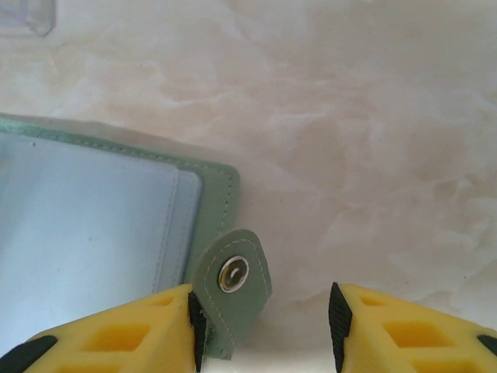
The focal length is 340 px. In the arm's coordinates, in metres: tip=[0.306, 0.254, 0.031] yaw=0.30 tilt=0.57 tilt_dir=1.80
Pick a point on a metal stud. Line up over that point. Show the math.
Metal stud: at (234, 274)
Where the gripper would land: (266, 291)
Error right in the image ≈ -0.009 m
Error up in the image ≈ 0.007 m
Image right, in the arm's axes = (cos(yaw), sin(yaw)) = (cos(0.30), sin(0.30)) = (0.955, 0.296)
Image up, in the arm's axes = (-sin(yaw), cos(yaw)) = (-0.296, 0.955)
Move = error right × image right + error up × image up = -0.009 × (0.955, 0.296) + 0.007 × (-0.296, 0.955) = (-0.011, 0.004) m
New position = tip + move = (0.306, 0.254) + (-0.011, 0.004) = (0.295, 0.258) m
Length of the move = √((-0.011)² + 0.004²) = 0.012 m
Lined up already (within 0.02 m)? 0.012 < 0.02, so yes
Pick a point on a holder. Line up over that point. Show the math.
Holder: at (218, 195)
Where the gripper would land: (266, 291)
Error right in the image ≈ -0.016 m
Error up in the image ≈ 0.030 m
Image right, in the arm's axes = (cos(yaw), sin(yaw)) = (cos(0.30), sin(0.30)) = (0.955, 0.296)
Image up, in the arm's axes = (-sin(yaw), cos(yaw)) = (-0.296, 0.955)
Move = error right × image right + error up × image up = -0.016 × (0.955, 0.296) + 0.030 × (-0.296, 0.955) = (-0.024, 0.024) m
New position = tip + move = (0.306, 0.254) + (-0.024, 0.024) = (0.282, 0.278) m
Length of the move = √((-0.024)² + 0.024²) = 0.034 m
Lined up already (within 0.02 m)? 0.034 ≥ 0.02, so no
